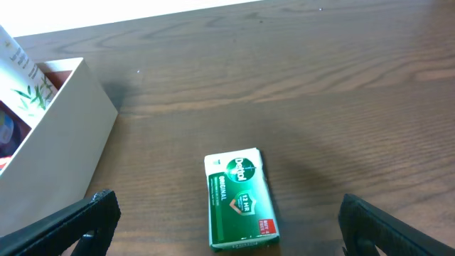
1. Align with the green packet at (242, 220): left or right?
Right.
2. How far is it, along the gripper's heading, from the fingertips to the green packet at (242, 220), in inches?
2.6 inches.
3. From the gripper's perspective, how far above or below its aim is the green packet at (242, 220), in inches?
Down: 3.0 inches.
